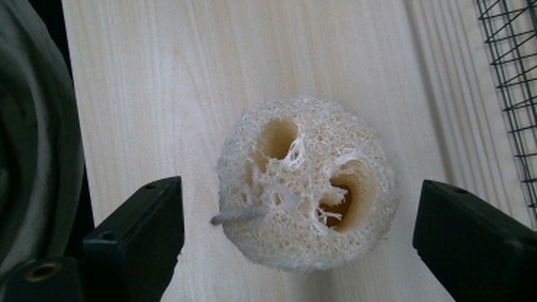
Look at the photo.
### Do you know how wide the pale loofah sponge is?
About 5.7 cm

